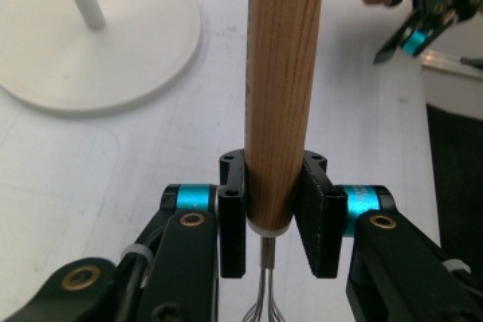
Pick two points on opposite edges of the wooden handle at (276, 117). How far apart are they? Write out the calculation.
Real size ≈ 1.7 cm
Opposite edges: (246, 116), (307, 118)
Size in the image = sqrt((307 - 246)^2 + (118 - 116)^2) = 61 px
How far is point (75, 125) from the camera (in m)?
0.25
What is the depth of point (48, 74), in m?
0.26
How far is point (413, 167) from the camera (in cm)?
26.6
